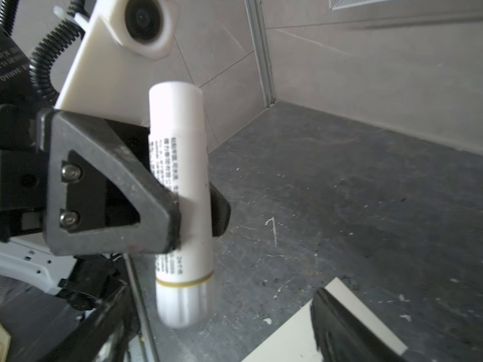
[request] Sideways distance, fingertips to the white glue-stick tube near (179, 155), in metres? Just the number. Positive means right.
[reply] -0.015
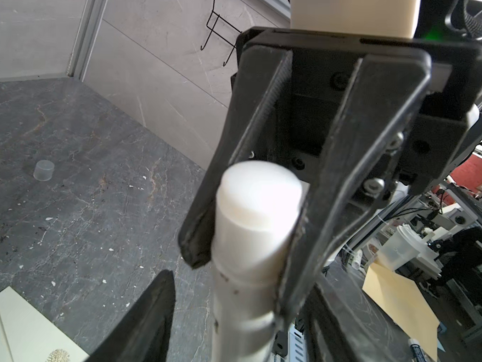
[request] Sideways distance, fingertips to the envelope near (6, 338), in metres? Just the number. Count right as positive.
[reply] -0.250
